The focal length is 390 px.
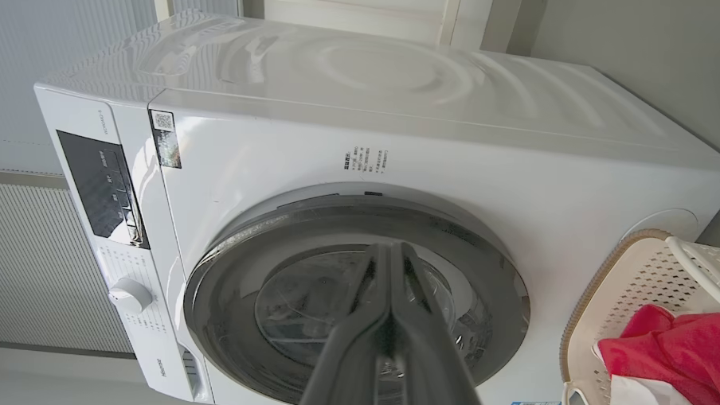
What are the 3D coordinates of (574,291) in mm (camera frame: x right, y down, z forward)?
(306, 128, 538)

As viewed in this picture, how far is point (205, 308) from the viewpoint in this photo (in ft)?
1.687

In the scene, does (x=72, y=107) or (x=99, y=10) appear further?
(x=99, y=10)

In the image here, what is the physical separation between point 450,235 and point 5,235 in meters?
2.148

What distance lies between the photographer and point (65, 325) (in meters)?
2.001

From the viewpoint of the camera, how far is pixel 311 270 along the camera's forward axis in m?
0.538

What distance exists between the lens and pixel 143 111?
0.437 m

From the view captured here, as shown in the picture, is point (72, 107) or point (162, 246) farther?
point (162, 246)

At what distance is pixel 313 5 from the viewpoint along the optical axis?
4.298 feet

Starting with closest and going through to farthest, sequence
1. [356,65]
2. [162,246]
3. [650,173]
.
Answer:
[650,173] → [162,246] → [356,65]

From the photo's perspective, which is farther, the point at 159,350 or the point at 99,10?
the point at 99,10

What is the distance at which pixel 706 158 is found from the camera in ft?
1.568

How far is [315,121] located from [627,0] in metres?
0.728

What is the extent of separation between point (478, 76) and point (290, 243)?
0.416 meters

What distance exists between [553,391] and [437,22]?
114.2 centimetres

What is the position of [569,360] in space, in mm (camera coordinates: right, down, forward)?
(323, 246, 577)

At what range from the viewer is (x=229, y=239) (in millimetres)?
464

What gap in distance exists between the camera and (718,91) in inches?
20.89

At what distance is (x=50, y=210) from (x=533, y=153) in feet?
6.397

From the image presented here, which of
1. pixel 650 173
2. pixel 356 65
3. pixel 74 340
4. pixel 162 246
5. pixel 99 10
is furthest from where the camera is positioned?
pixel 74 340

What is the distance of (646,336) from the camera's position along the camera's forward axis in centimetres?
47.0

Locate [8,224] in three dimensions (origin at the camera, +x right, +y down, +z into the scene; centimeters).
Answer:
(-154.9, 9.8, 172.5)

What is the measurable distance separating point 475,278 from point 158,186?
40.6 cm
